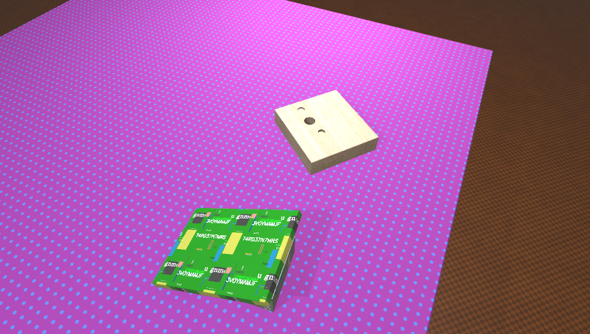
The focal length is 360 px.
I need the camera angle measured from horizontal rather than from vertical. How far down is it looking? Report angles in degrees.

50

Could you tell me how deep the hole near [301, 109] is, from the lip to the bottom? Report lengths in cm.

0.3

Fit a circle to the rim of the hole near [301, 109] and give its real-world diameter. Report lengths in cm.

1.3

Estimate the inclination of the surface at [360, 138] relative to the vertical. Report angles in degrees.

90

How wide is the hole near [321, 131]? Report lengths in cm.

1.2

